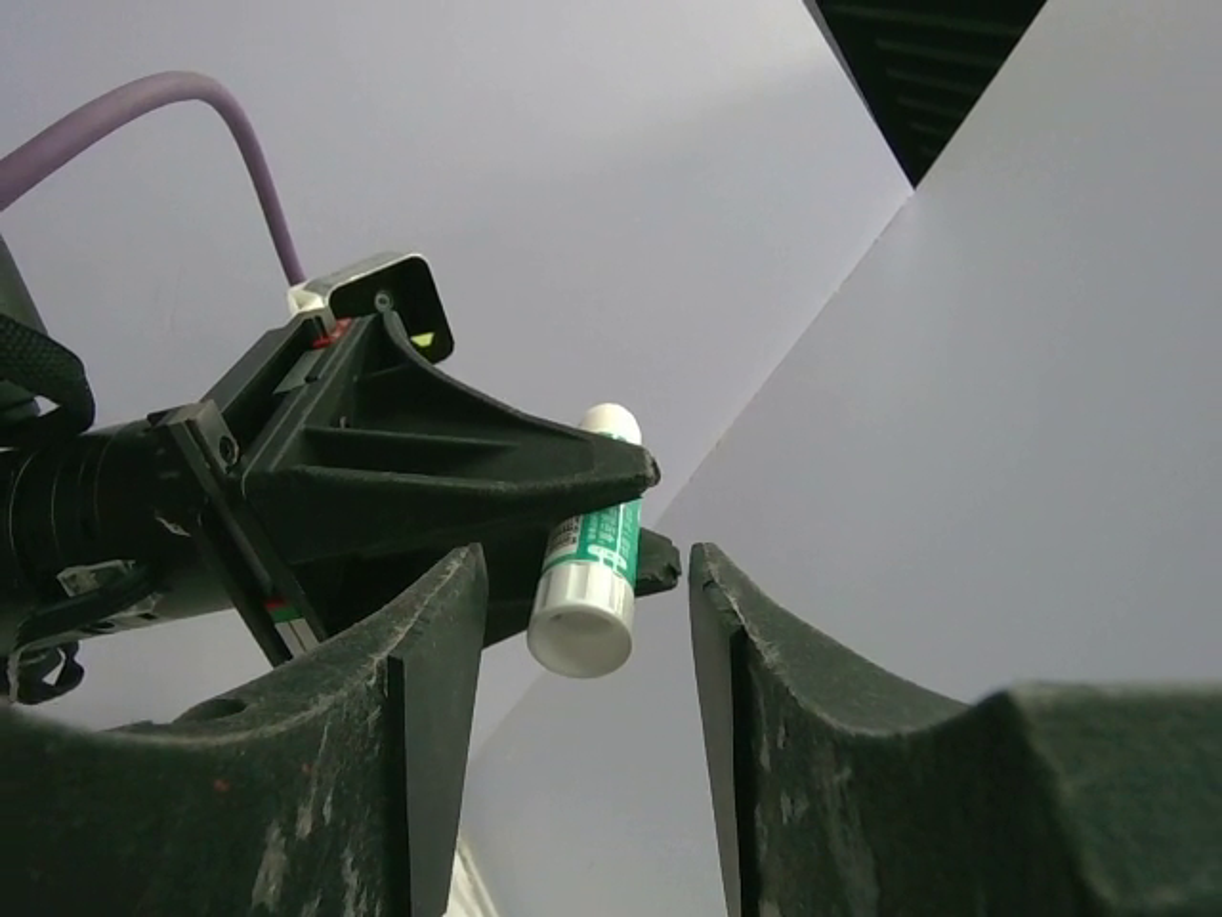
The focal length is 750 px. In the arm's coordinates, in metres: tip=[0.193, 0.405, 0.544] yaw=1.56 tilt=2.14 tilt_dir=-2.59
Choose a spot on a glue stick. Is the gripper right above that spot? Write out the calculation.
Glue stick: pixel (579, 635)
Going straight down, the gripper lands at: (587, 562)
Error right in the picture ≈ 0.006 m
Error up in the picture ≈ -0.012 m
Picture right, in the arm's axes = (cos(yaw), sin(yaw)) = (cos(1.56), sin(1.56)) = (0.011, 1.000)
Picture up, in the arm's axes = (-sin(yaw), cos(yaw)) = (-1.000, 0.011)
Move = error right × picture right + error up × picture up = 0.006 × (0.011, 1.000) + (-0.012) × (-1.000, 0.011) = (0.012, 0.006) m
Goal = tip + move = (0.193, 0.405) + (0.012, 0.006) = (0.205, 0.411) m
Length of the move = √(0.012² + 0.006²) = 0.013 m
Lined up (within 0.02 m)? 0.013 < 0.02, so yes
